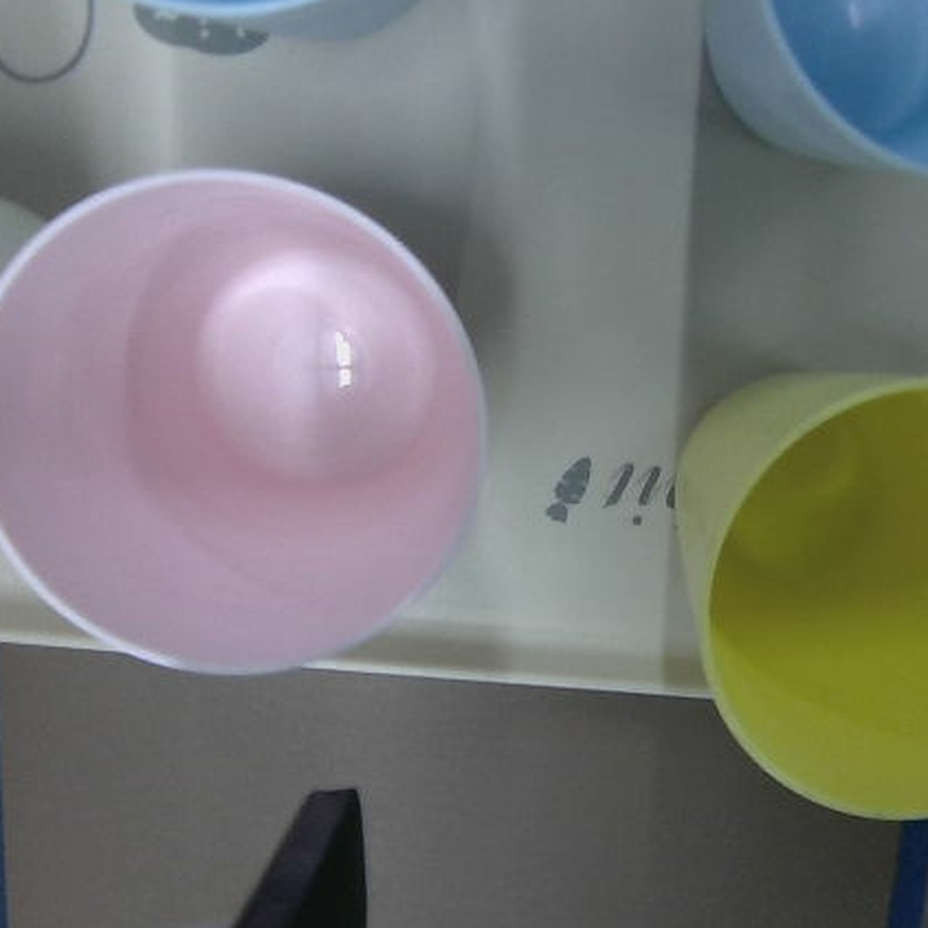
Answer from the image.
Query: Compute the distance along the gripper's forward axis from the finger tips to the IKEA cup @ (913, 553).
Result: 7.4 centimetres
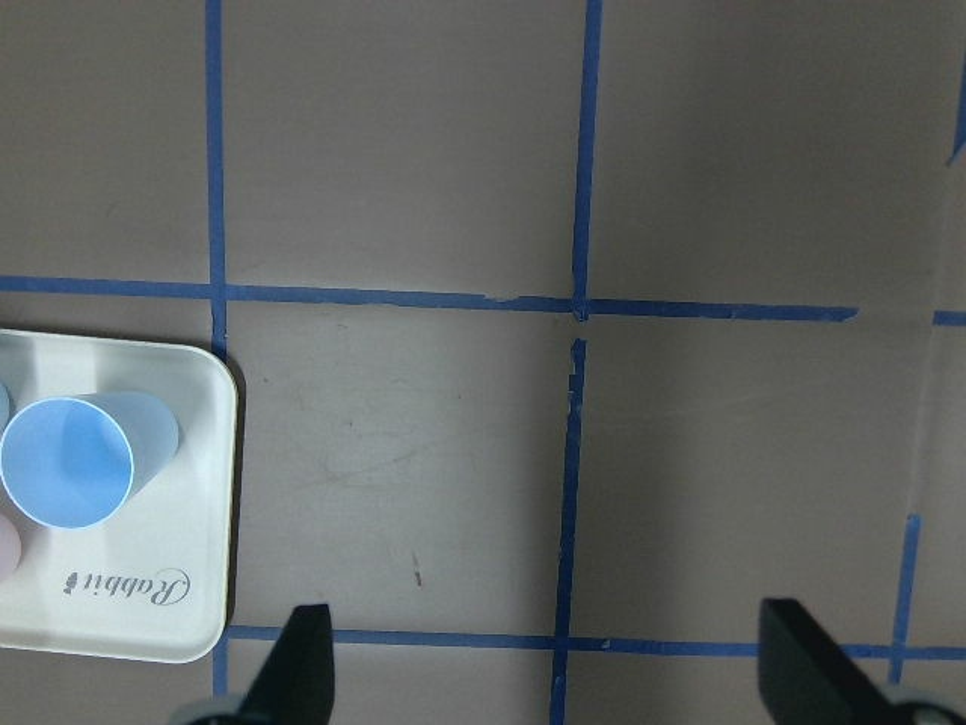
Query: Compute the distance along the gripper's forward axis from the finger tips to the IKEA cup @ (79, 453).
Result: 28.5 centimetres
